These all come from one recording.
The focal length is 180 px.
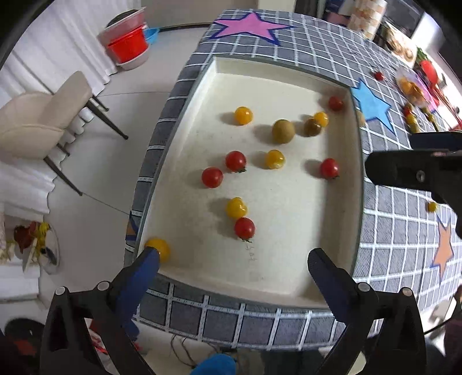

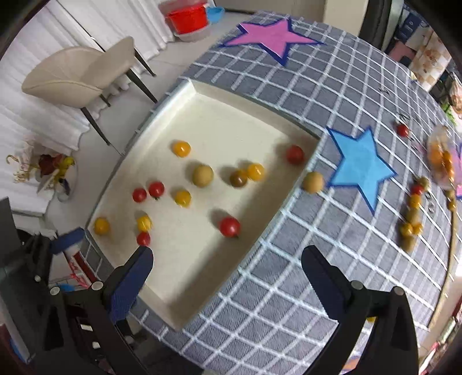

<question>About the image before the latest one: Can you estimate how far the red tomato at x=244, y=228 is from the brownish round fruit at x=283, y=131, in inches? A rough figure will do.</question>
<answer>4</answer>
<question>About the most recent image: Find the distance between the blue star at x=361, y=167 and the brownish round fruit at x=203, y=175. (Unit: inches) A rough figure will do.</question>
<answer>8</answer>
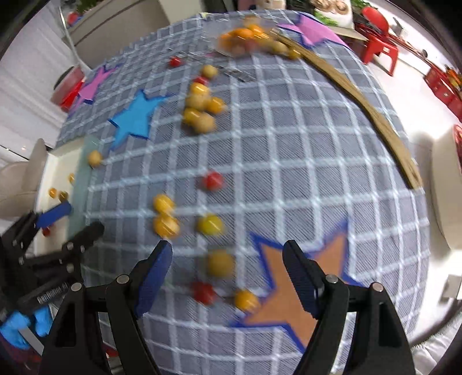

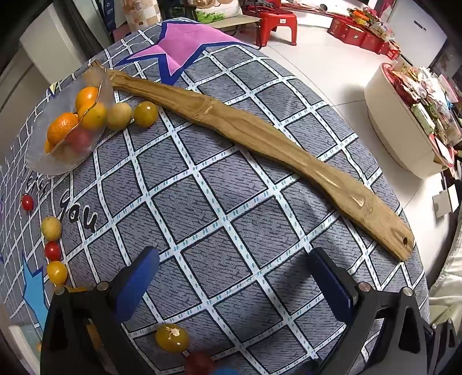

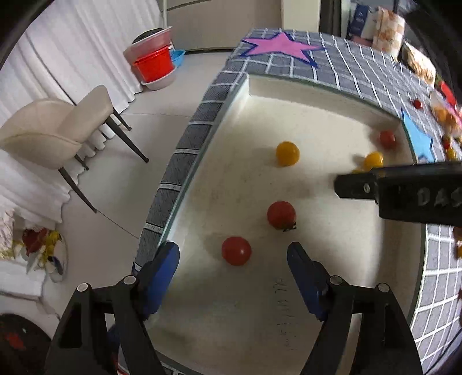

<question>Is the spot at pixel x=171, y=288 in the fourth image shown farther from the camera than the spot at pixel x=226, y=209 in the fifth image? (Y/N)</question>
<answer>N.</answer>
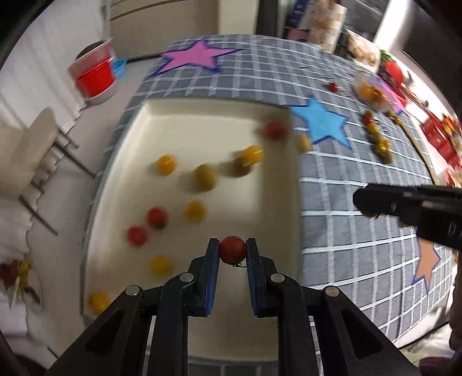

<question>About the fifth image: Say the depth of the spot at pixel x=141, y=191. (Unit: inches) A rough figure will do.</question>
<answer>33</answer>
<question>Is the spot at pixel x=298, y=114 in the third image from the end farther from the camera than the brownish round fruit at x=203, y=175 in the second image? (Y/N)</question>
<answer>N.</answer>
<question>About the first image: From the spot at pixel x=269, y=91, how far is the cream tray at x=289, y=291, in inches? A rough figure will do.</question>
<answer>10</answer>
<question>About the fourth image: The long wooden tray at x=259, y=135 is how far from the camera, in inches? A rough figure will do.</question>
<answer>5</answer>
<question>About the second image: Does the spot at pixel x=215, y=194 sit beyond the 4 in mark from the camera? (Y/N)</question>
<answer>Y.</answer>
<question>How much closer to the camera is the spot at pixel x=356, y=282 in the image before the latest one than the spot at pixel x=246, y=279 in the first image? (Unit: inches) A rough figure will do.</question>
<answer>2</answer>
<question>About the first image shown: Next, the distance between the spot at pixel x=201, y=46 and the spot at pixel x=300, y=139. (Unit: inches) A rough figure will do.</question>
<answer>11</answer>
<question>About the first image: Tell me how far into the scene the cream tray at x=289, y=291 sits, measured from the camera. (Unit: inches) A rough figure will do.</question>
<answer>6</answer>
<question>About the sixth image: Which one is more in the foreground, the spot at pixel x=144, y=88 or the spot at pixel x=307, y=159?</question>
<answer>spot at pixel x=307, y=159</answer>
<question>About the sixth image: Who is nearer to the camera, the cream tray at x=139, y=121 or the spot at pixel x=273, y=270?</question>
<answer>spot at pixel x=273, y=270</answer>
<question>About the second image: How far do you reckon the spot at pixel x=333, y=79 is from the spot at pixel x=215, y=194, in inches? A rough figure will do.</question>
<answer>11</answer>
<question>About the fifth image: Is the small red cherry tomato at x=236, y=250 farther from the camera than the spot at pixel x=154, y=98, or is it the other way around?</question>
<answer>spot at pixel x=154, y=98</answer>
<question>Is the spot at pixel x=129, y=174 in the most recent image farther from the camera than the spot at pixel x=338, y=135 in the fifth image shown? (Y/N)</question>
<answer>Y.</answer>
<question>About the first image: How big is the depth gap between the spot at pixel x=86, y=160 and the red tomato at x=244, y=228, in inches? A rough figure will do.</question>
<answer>27</answer>
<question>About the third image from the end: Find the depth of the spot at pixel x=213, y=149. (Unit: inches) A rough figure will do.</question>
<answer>5</answer>
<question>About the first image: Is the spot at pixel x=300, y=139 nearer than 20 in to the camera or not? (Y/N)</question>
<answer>Y.</answer>
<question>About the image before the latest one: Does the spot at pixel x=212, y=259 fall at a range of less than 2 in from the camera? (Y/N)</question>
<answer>N.</answer>
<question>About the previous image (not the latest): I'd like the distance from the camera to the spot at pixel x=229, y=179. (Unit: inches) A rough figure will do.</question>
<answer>6</answer>
